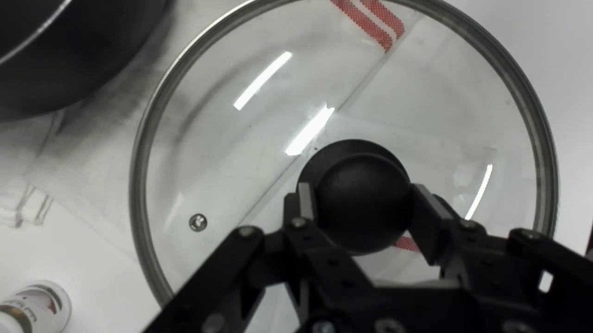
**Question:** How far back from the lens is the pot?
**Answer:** 0.183 m.

